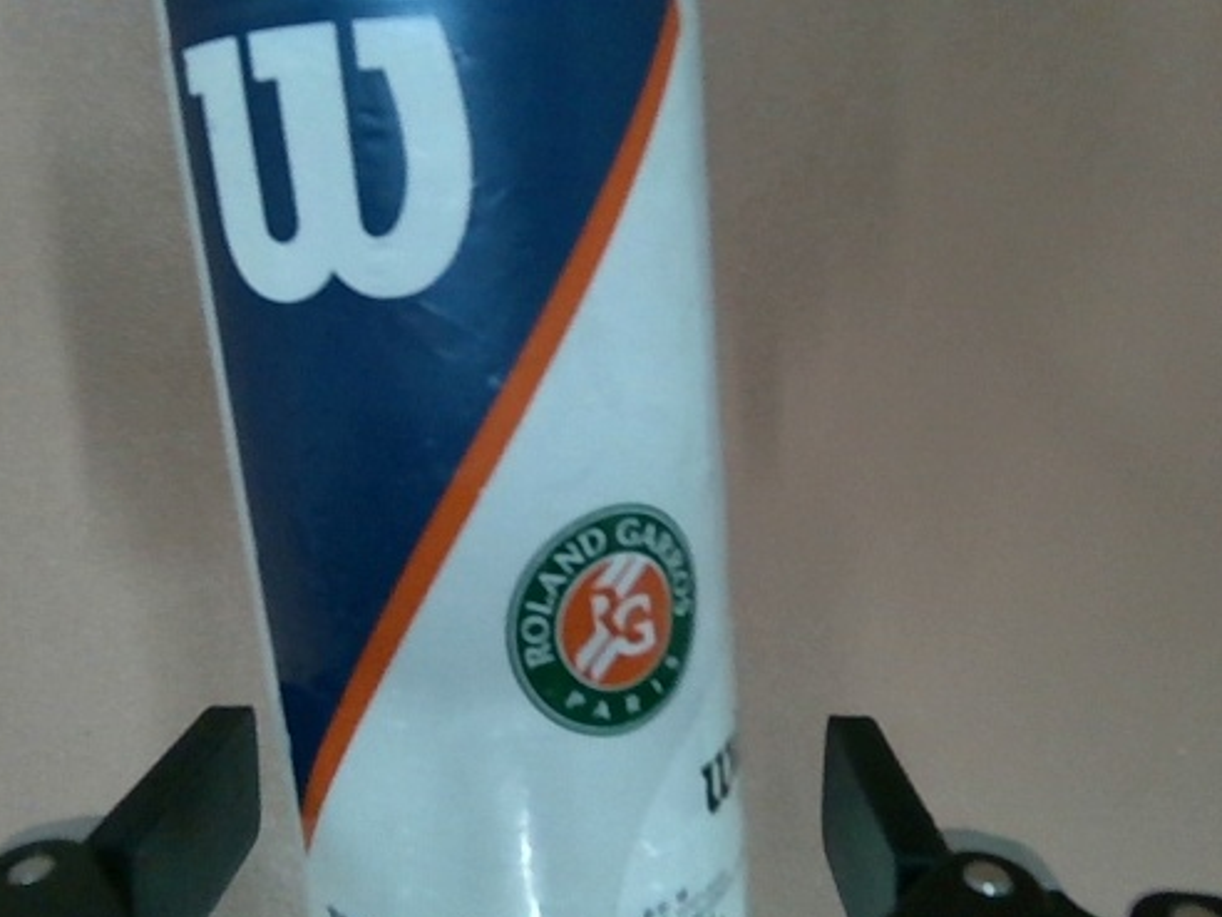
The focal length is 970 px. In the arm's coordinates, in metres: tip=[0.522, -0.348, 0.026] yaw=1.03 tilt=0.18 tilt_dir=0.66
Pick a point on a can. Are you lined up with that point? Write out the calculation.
Can: at (433, 28)
Going straight down, the gripper lands at: (543, 770)
Gap right in the image ≈ -0.014 m
Gap up in the image ≈ 0.111 m
Image right, in the arm's axes = (cos(yaw), sin(yaw)) = (cos(1.03), sin(1.03)) = (0.515, 0.857)
Image up, in the arm's axes = (-sin(yaw), cos(yaw)) = (-0.857, 0.515)
Move = gap right × image right + gap up × image up = -0.014 × (0.515, 0.857) + 0.111 × (-0.857, 0.515) = (-0.102, 0.045) m
New position = tip + move = (0.522, -0.348) + (-0.102, 0.045) = (0.420, -0.303) m
Distance to move = √((-0.102)² + 0.045²) = 0.111 m
Lined up (within 0.02 m)? 0.111 ≥ 0.02, so no
